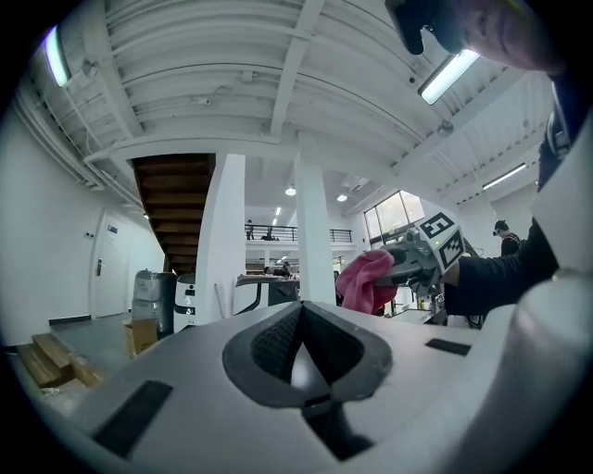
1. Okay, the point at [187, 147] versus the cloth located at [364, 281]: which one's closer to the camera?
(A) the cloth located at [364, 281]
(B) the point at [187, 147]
(A)
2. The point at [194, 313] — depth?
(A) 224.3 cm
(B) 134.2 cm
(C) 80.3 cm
(B)
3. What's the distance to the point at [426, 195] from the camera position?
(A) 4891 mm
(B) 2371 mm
(B)
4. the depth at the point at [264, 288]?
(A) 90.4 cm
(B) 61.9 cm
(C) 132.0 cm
(C)
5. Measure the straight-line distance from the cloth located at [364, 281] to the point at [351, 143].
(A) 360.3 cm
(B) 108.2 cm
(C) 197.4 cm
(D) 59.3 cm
(C)
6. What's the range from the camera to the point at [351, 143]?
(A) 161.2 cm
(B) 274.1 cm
(A)
